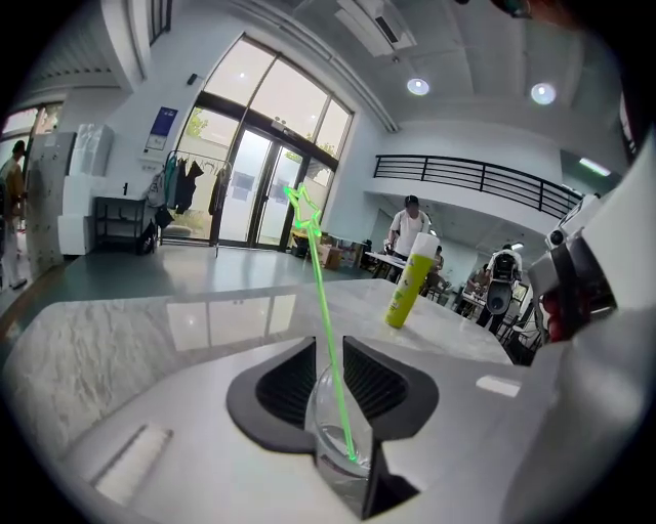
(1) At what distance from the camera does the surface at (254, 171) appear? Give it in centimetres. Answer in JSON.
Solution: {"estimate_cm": 261.0}
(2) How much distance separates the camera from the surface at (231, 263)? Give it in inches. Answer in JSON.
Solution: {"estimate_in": 84.5}
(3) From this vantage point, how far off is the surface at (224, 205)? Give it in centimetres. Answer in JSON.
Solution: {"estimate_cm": 248.3}
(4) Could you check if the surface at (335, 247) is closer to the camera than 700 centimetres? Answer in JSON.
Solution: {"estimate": true}
